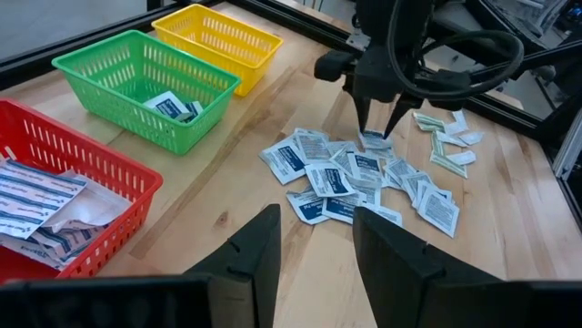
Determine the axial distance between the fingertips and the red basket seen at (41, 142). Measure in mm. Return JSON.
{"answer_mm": 141}
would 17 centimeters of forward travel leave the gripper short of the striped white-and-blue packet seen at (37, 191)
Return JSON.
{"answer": false}
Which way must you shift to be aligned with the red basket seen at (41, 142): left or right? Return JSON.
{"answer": "left"}
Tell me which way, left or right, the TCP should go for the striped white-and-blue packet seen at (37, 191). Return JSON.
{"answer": "left"}
